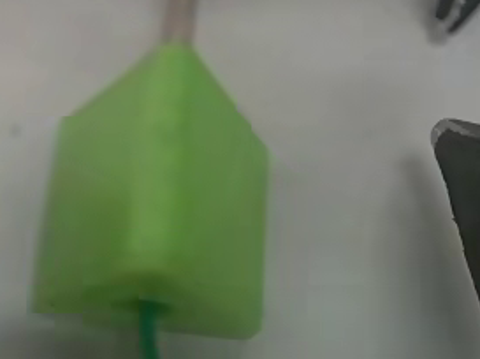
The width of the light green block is 0.031 m.
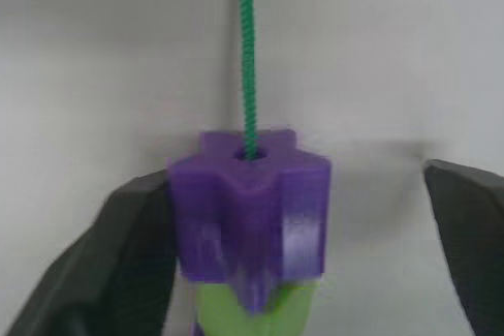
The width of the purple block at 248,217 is 0.031 m.
